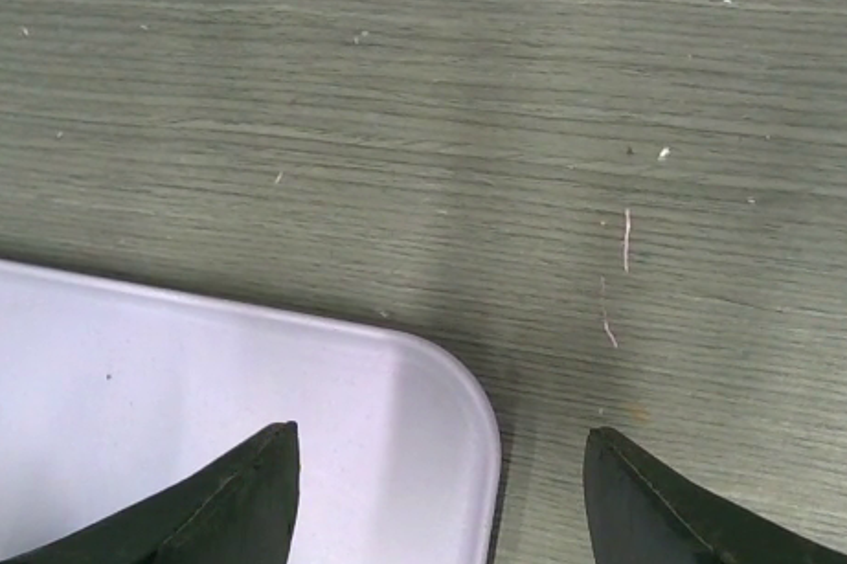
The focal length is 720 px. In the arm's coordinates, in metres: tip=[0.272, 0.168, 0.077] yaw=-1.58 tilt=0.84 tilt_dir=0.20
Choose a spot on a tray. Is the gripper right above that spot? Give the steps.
Tray: at (45, 397)
Spot straight below the gripper: (488, 407)
Error right in the image ~ -0.154 m
Error up in the image ~ -0.002 m
Image right, in the arm's axes = (cos(yaw), sin(yaw)) = (cos(-1.58), sin(-1.58)) = (-0.009, -1.000)
Image up, in the arm's axes = (-sin(yaw), cos(yaw)) = (1.000, -0.009)
Move = error right * image right + error up * image up = -0.154 * (-0.009, -1.000) + (-0.002) * (1.000, -0.009) = (-0.001, 0.154) m
Target = tip + move = (0.272, 0.168) + (-0.001, 0.154) = (0.271, 0.322) m
Distance to move = sqrt((-0.001)**2 + 0.154**2) = 0.154 m
Lined up (within 0.02 m)? 0.154 >= 0.02, so no
